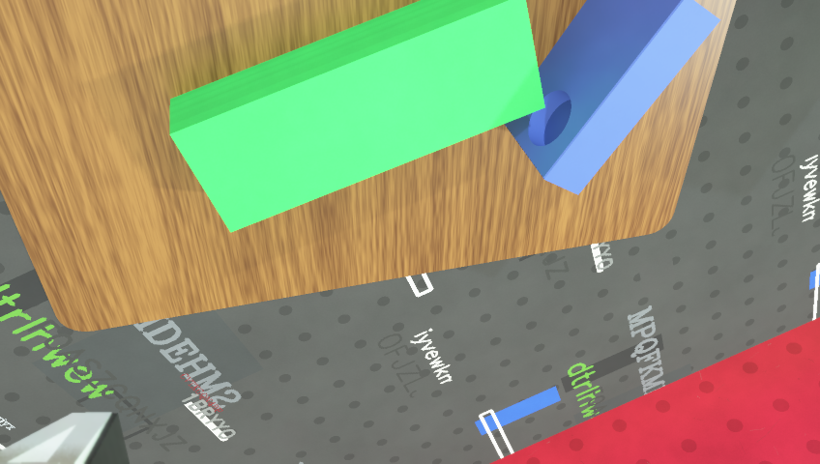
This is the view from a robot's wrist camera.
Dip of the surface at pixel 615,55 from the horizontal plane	90 degrees
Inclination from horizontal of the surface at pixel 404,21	90 degrees
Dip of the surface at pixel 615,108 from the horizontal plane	0 degrees
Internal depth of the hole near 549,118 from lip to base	0.009 m
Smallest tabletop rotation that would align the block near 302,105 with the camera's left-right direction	16 degrees
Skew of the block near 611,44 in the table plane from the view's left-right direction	57 degrees
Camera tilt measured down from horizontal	49 degrees
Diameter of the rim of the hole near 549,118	0.024 m
